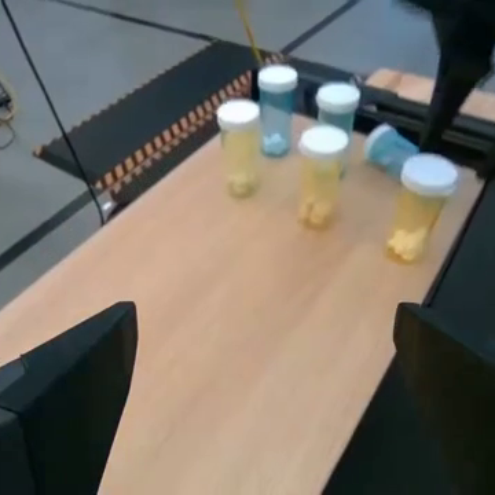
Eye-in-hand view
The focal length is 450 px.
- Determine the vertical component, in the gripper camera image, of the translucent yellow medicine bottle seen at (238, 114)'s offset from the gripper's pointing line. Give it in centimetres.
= 4 up
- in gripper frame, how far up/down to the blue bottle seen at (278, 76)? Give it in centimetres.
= 6 up
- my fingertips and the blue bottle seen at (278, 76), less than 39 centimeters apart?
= yes
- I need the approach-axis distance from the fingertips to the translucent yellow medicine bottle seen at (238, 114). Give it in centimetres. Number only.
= 19
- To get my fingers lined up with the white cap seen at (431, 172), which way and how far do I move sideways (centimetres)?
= 9 right
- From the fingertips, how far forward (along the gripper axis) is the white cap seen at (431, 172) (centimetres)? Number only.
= 13
